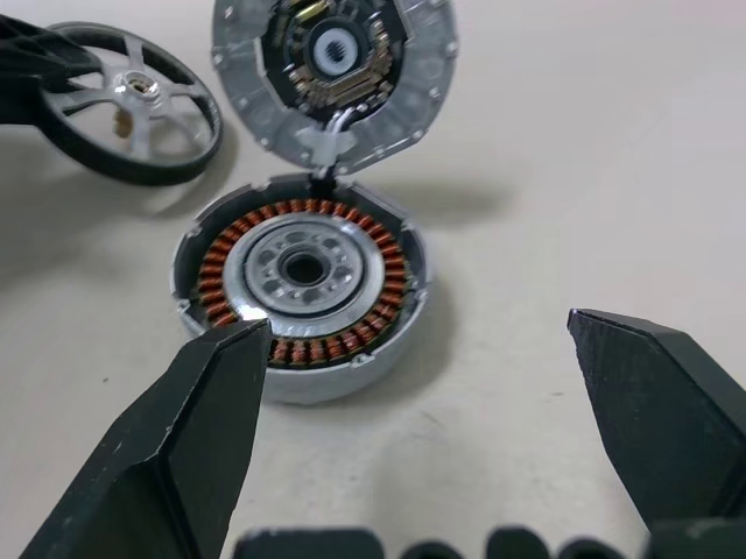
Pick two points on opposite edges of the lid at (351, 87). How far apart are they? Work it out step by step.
Physical span ≈ 8.8 cm
Opposite edges: (224, 87), (448, 87)
Apparent span = 448 − 224 = 224 px
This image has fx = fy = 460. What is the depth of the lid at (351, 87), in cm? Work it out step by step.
Depth = focal length × physical span / apparent span = 460 × 8.8 / 224 = 18.1 cm
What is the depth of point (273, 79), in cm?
18.1
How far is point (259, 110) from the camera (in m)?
0.18
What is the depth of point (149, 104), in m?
0.21
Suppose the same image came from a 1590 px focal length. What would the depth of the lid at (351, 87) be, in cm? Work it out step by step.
Depth = focal length × physical span / apparent span = 1590 × 8.8 / 224 = 62.5 cm
